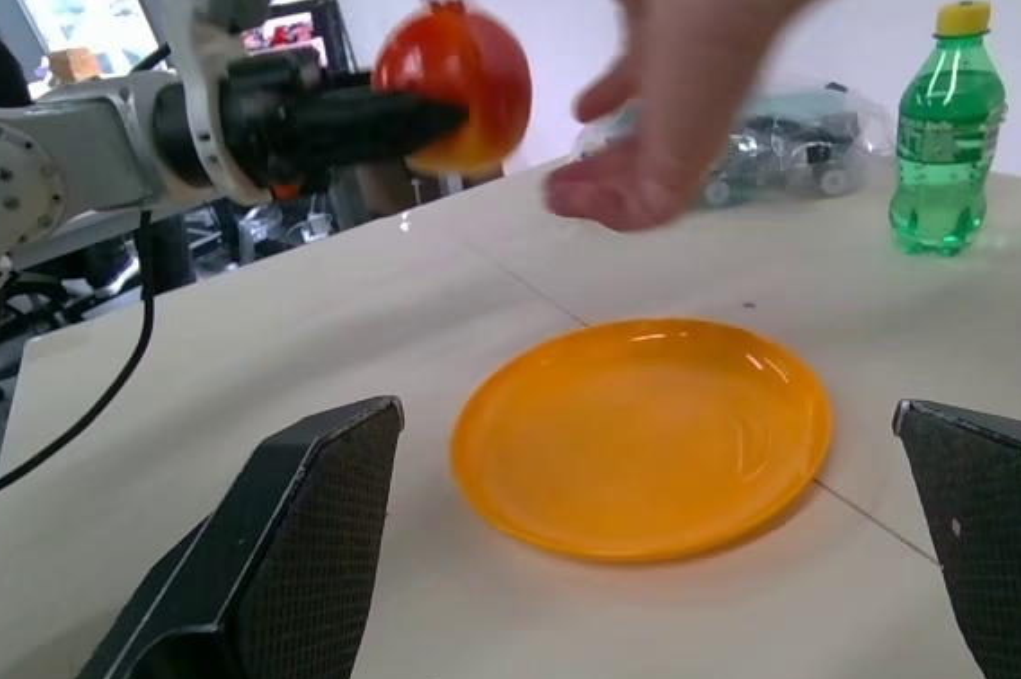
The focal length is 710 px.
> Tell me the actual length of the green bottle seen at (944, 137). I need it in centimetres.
about 16.6 centimetres
